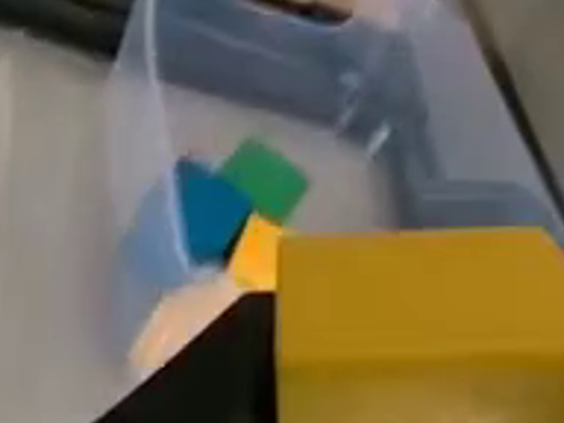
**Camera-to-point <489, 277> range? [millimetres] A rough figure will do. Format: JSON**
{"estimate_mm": 96}

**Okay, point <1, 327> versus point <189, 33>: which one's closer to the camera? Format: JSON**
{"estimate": "point <1, 327>"}

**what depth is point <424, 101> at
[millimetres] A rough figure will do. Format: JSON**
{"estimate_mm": 411}

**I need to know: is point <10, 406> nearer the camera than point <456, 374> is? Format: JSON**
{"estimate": false}

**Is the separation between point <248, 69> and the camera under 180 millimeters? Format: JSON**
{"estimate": false}

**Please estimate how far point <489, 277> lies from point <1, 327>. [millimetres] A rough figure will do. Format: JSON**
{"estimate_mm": 231}

